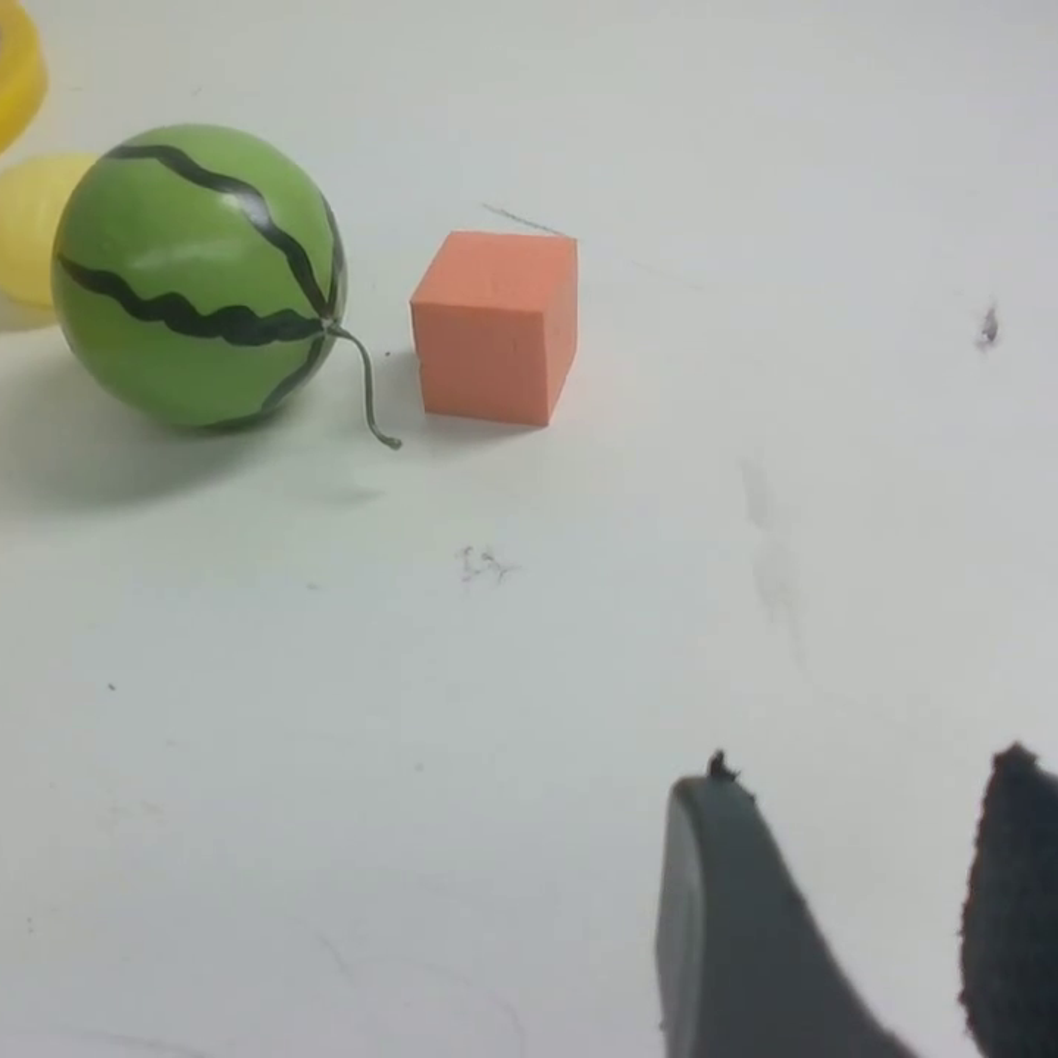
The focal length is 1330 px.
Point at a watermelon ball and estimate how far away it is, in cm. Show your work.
Pixel: (199, 254)
Edges: (189, 126), (208, 426)
Size in pixels = sqrt((208 - 189)**2 + (426 - 126)**2) = 301 px
Actual size ~ 7.5 cm
Distance from the camera = focal length * actual size / size in pixels = 1330 * 7.5 / 301 = 33.1 cm
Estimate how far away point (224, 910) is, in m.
0.256
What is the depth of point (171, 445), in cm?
36.6
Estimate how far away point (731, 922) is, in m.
0.091
